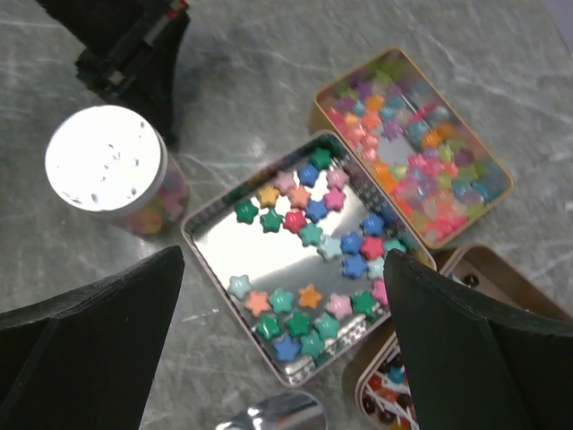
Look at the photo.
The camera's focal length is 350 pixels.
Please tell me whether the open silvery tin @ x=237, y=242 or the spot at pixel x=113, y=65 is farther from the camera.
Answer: That's the open silvery tin @ x=237, y=242.
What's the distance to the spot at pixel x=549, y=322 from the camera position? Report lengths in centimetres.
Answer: I'd say 7.6cm.
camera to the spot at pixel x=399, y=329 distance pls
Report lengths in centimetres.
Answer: It's roughly 12.6cm from the lens.
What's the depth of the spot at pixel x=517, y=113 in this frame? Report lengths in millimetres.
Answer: I'd estimate 416mm.
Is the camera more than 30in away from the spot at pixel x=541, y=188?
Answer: nope
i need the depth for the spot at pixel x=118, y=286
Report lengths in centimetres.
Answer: Approximately 9.9cm.
